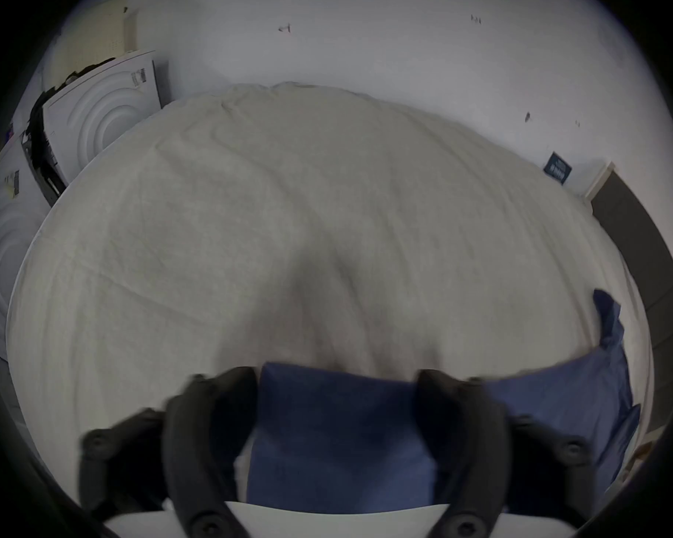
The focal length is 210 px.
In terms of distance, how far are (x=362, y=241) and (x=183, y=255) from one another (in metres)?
0.138

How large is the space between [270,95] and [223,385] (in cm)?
63.2

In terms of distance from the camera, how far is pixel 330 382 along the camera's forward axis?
10.1 centimetres

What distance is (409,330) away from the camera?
0.121 meters

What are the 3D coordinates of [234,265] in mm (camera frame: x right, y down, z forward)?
(-69, -3, 133)

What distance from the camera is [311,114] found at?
323 millimetres

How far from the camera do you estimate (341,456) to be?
0.080m

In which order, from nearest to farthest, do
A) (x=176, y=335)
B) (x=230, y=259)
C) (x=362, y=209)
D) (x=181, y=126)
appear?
(x=176, y=335) < (x=230, y=259) < (x=362, y=209) < (x=181, y=126)

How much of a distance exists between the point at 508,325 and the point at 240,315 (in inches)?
7.78

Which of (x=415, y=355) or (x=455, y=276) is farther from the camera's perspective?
(x=455, y=276)

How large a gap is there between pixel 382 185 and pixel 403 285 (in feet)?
0.373

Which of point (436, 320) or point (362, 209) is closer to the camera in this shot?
point (436, 320)

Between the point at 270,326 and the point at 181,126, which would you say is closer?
the point at 270,326

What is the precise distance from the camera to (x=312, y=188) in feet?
0.599

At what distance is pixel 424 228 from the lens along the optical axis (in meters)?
0.172

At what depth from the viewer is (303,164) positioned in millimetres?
206

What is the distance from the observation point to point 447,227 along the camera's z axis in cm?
17.9

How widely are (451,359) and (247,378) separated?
121 millimetres

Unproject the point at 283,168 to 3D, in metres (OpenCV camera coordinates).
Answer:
(-0.054, -0.103, 0.198)

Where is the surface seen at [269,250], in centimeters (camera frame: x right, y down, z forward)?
(-4.7, -1.3, 14.2)

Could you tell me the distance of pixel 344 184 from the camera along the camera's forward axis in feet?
0.630

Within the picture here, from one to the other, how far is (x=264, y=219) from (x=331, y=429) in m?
0.149

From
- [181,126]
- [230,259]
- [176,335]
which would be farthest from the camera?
[181,126]
